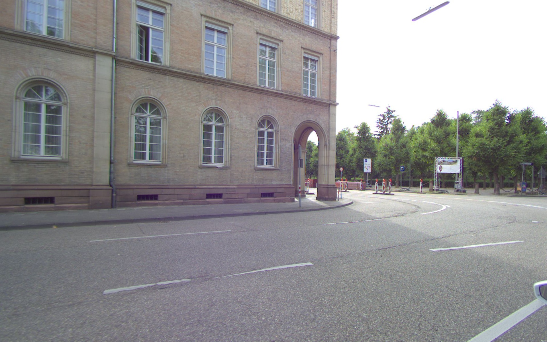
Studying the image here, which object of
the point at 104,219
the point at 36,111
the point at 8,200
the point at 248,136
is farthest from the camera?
the point at 248,136

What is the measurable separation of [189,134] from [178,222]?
5.49 meters

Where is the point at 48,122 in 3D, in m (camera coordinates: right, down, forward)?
(-8.40, -1.78, 10.35)

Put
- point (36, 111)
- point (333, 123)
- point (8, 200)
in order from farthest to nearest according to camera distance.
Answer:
point (333, 123) > point (36, 111) > point (8, 200)

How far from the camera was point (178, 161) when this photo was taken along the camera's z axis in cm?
1293

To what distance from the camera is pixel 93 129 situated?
10836 millimetres

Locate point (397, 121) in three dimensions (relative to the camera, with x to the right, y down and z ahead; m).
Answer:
(19.07, -7.73, 43.83)

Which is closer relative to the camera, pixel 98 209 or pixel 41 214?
pixel 41 214

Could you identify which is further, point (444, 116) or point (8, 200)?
point (444, 116)

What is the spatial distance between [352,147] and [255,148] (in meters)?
38.6

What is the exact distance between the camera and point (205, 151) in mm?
14286

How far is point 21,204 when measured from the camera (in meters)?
9.70

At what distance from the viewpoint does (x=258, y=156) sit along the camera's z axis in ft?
50.5

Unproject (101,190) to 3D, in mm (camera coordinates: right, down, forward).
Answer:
(-6769, 657, 10906)

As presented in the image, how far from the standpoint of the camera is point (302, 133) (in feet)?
66.5

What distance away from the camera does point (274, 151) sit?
15.8m

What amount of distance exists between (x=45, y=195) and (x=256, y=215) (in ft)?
25.6

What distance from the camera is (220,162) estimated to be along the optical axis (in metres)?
14.2

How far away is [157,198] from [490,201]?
63.8 ft

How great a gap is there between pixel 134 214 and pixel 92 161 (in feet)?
10.2

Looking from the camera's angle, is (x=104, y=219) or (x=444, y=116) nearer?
(x=104, y=219)

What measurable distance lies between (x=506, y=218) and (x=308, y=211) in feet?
23.8

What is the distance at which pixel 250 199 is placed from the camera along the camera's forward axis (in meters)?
14.7
